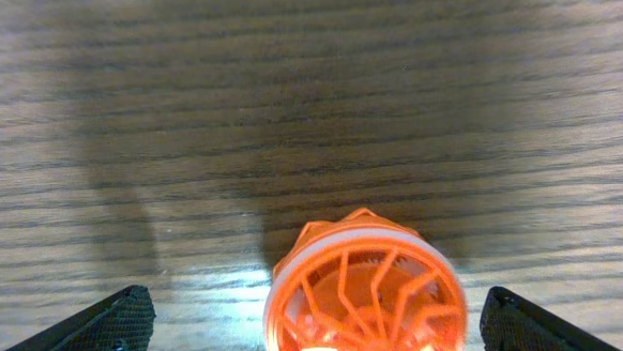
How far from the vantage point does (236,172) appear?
0.101 meters

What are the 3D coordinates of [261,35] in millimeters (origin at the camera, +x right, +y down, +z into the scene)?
(-13, -37, 94)

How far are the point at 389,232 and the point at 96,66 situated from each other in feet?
0.291

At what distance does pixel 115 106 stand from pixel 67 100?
0.013 metres

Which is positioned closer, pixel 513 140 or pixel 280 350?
pixel 280 350

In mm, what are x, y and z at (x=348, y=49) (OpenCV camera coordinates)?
(10, -34, 95)

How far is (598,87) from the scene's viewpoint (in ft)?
0.328

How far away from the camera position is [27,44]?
92 millimetres

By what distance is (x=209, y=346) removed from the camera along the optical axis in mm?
112

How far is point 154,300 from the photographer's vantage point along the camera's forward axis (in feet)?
0.355

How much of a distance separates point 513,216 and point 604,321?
2.07 inches

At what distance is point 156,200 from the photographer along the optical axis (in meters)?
0.102

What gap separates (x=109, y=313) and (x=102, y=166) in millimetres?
42

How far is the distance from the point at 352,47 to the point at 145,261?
88 mm

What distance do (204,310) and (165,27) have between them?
8.4 centimetres

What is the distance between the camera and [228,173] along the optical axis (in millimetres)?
101

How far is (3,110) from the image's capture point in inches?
3.75

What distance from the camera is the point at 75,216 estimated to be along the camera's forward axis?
4.01 inches

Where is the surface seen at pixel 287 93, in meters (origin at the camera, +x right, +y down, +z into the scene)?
(-0.007, -0.023, 0.097)

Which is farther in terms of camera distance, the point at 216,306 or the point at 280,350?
the point at 216,306
